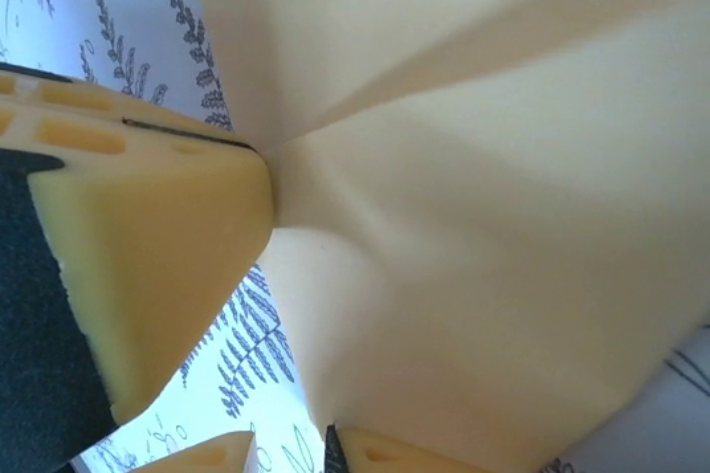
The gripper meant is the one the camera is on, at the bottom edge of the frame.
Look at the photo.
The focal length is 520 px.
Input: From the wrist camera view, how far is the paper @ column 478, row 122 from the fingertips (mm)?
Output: 64 millimetres
